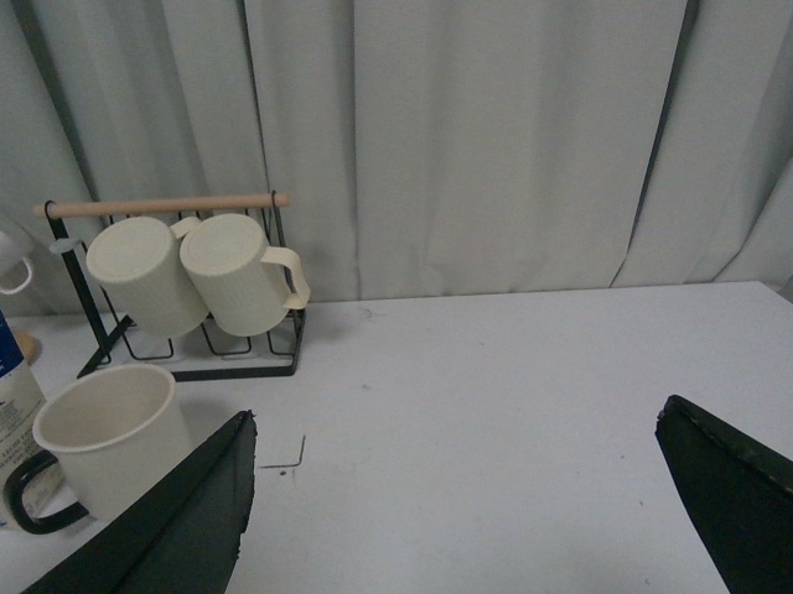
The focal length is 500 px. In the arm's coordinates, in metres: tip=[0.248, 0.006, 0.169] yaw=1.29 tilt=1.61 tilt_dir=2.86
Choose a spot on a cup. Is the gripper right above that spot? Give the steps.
Cup: pixel (229, 260)
Going straight down, the gripper lands: below the image
Error right in the image ≈ -0.156 m
Error up in the image ≈ 0.312 m
Image right, in the arm's axes = (cos(yaw), sin(yaw)) = (cos(1.29), sin(1.29)) = (0.277, 0.961)
Image up, in the arm's axes = (-sin(yaw), cos(yaw)) = (-0.961, 0.277)
Move = error right × image right + error up × image up = -0.156 × (0.277, 0.961) + 0.312 × (-0.961, 0.277) = (-0.343, -0.063) m
New position = tip + move = (0.248, 0.006) + (-0.343, -0.063) = (-0.095, -0.057) m
Length of the move = √((-0.343)² + (-0.063)²) = 0.349 m
Lined up (within 0.02 m)? 0.349 ≥ 0.02, so no
